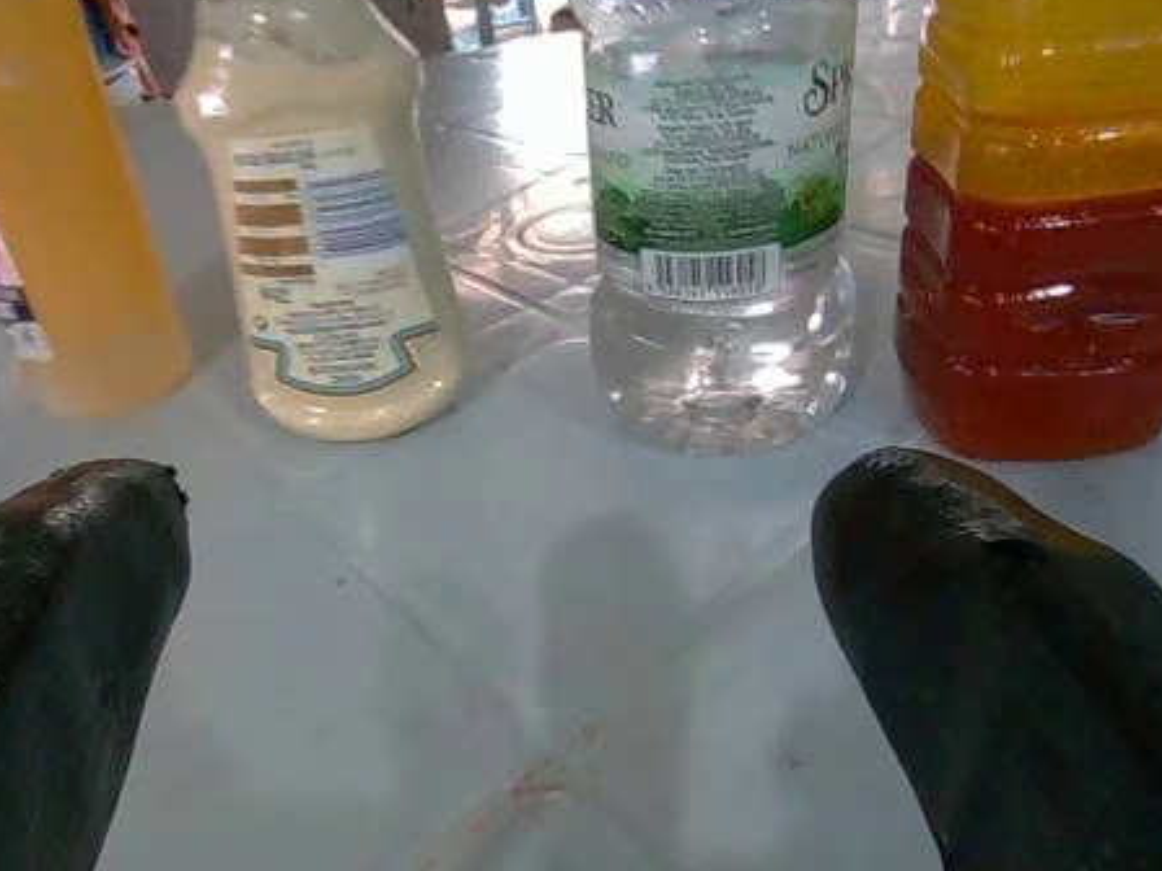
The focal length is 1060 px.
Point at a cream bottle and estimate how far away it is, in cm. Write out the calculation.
Position in the image: (312, 172)
Edge pixels: (211, 175), (415, 126)
Apparent size = sqrt((415 - 211)^2 + (175 - 126)^2) = 210 px
Real size ≈ 5.1 cm
Distance from the camera = focal length * real size / apparent size = 1060 * 5.1 / 210 = 25.7 cm
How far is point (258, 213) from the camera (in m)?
0.26
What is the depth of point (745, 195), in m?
0.22
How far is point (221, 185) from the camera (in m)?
0.26
